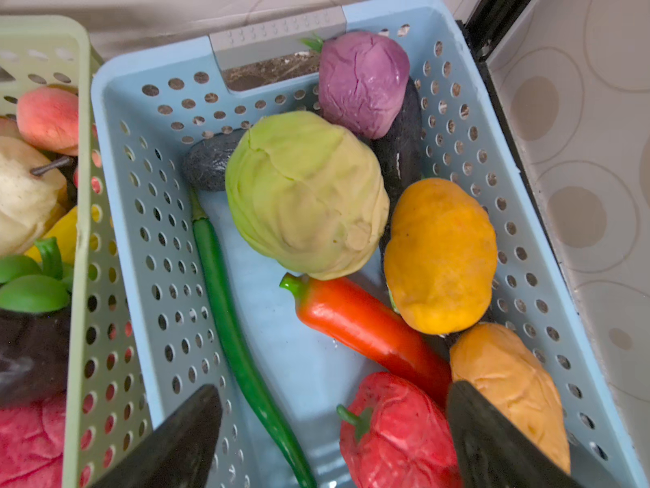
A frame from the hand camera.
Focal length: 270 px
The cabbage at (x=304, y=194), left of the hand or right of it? Left, as far as I can tell.
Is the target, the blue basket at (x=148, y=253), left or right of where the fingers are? Hmm, left.
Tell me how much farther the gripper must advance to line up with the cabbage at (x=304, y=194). Estimated 6.3 cm.
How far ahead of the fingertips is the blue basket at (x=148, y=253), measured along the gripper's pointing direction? Roughly 6.4 cm.
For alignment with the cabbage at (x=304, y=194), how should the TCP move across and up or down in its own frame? Shift 1.3 cm to the left and 4.8 cm up.
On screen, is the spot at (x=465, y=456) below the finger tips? Yes.
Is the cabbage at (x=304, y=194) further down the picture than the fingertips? No.
